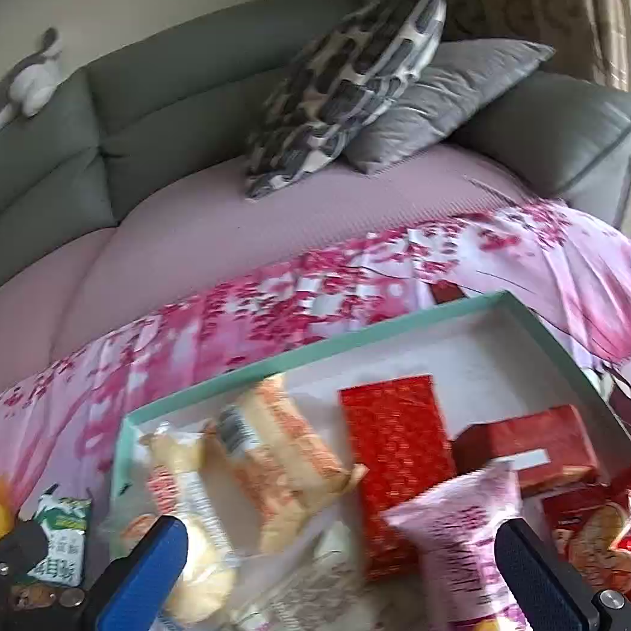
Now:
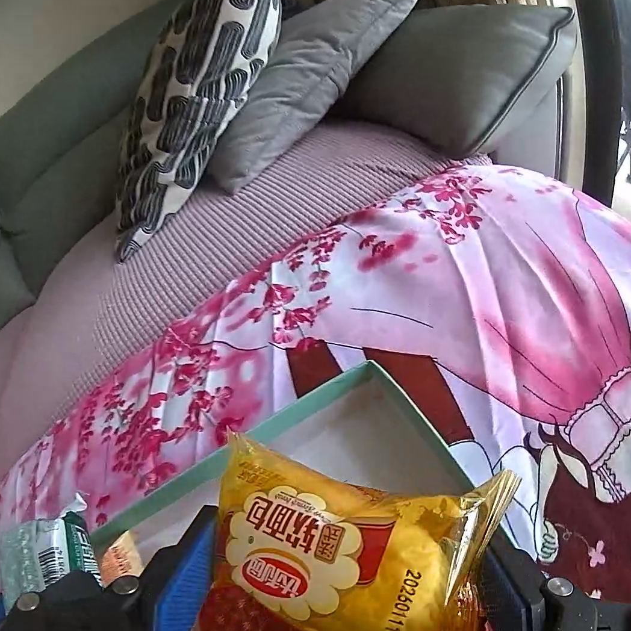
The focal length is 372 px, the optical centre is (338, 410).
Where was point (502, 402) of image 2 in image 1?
[579, 343]
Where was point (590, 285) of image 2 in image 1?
out of view
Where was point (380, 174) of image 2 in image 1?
[487, 192]
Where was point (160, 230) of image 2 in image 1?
[296, 182]
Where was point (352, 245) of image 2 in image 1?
[473, 232]
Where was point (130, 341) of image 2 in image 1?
[259, 258]
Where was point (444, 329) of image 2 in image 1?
[541, 296]
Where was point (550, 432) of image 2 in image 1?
[607, 365]
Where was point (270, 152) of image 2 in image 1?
[402, 150]
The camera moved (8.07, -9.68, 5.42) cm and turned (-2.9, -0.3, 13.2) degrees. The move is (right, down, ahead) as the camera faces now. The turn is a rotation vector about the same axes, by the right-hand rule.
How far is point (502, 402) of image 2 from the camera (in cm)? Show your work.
Same point in image 1: (579, 343)
Lens distortion: too large to triangulate
Depth by eye ≈ 17.0 cm
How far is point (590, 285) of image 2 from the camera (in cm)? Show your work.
Same point in image 1: out of view, so can't triangulate
Depth by eye ≈ 18.1 cm
